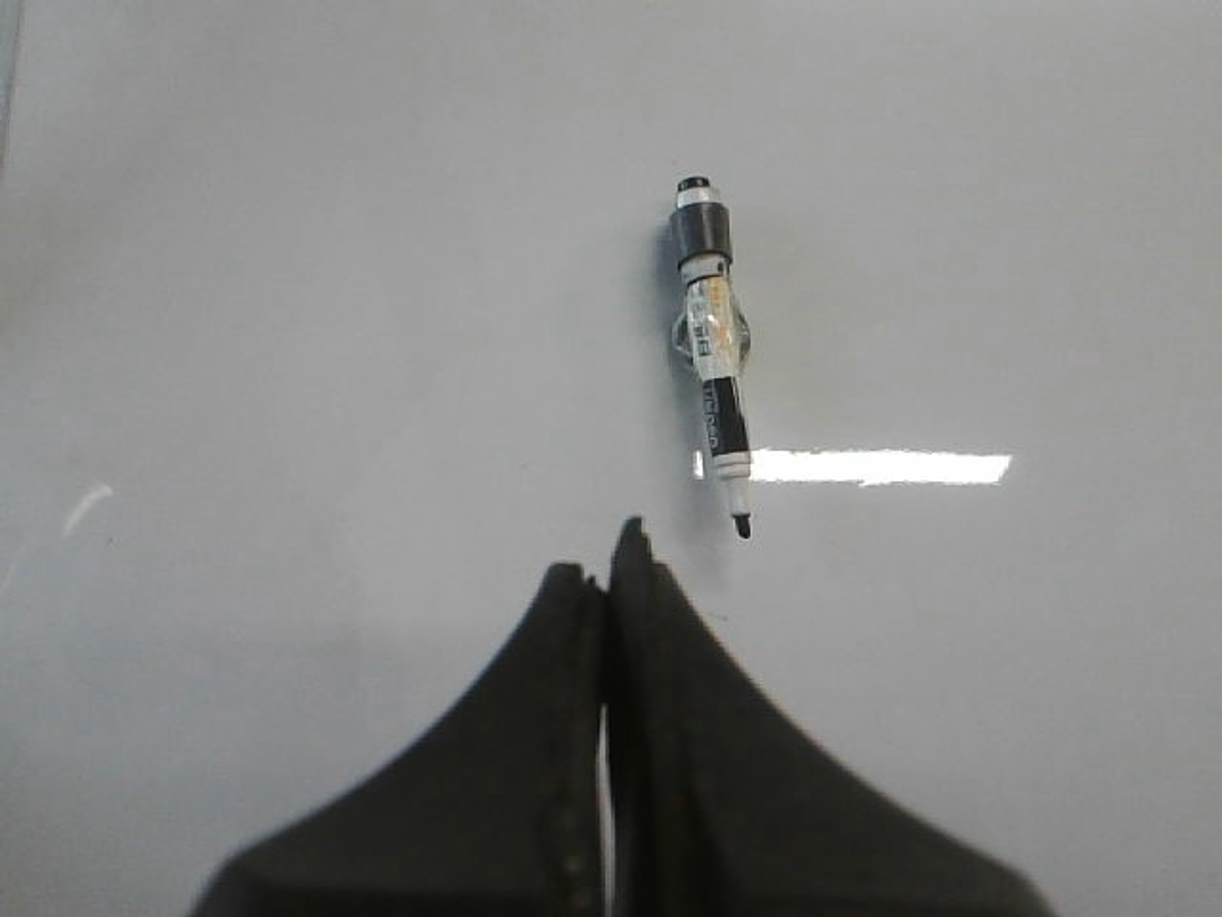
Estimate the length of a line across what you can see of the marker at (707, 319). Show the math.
True span ≈ 13.6 cm
Opposite edges: (684, 180), (745, 538)
Span in the image = sqrt((745 - 684)^2 + (538 - 180)^2) = 363 px
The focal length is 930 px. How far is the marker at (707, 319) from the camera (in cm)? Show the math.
Depth = focal length * true span / span in the image = 930 * 13.6 / 363 = 34.8 cm
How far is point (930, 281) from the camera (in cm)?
37.2
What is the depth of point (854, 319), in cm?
37.1
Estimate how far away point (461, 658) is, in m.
0.355
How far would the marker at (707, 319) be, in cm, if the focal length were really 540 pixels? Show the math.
Depth = focal length * true span / span in the image = 540 * 13.6 / 363 = 20.2 cm
